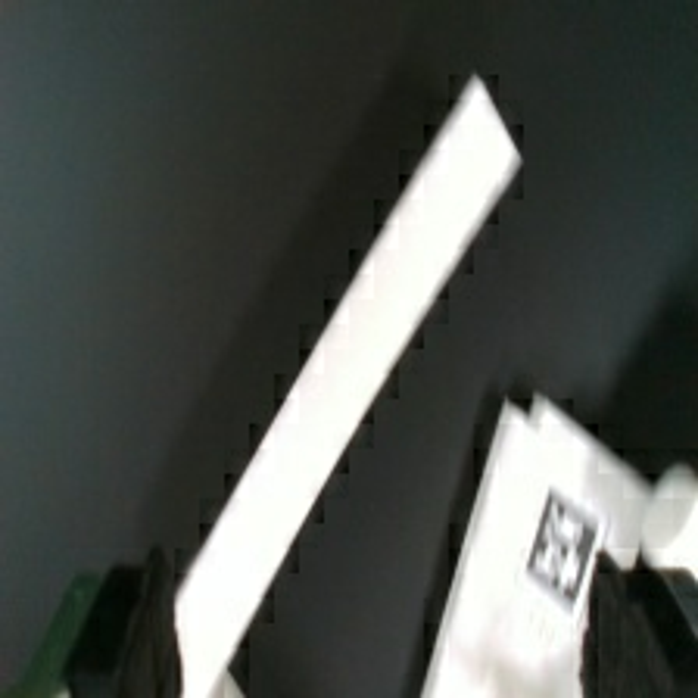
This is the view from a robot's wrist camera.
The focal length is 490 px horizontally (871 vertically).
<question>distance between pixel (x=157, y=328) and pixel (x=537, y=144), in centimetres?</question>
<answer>15.4 centimeters</answer>
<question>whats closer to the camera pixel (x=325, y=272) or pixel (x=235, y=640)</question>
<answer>pixel (x=235, y=640)</answer>
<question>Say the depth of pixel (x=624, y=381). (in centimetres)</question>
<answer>19.1 centimeters</answer>
